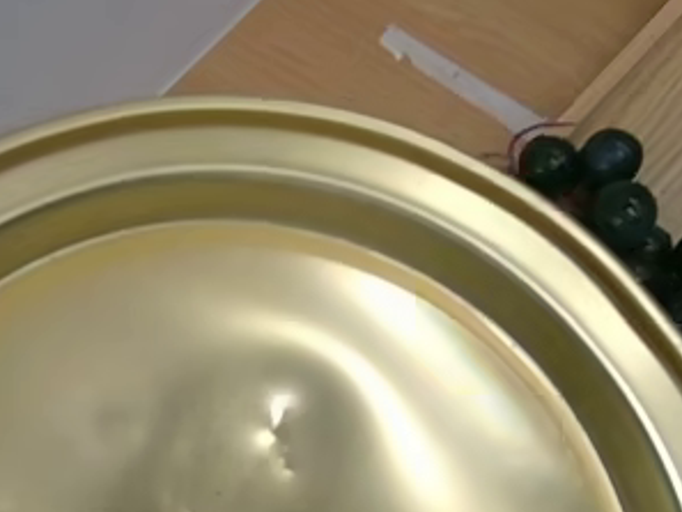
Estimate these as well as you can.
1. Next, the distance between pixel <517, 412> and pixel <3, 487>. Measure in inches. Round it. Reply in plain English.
Approximately 3 inches.
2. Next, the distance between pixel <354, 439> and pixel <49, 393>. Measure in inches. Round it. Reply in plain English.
Approximately 2 inches.
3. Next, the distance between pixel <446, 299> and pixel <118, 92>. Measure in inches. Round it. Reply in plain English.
Approximately 11 inches.
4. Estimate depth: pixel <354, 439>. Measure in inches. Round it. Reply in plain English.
Estimated at 5 inches.
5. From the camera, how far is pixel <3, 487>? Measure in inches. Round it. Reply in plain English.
I'd say 5 inches.
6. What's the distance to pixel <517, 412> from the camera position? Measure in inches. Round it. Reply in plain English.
Looks like 6 inches.
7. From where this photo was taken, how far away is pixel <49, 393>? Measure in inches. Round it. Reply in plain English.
It's 5 inches away.
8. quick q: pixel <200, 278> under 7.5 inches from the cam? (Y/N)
Y
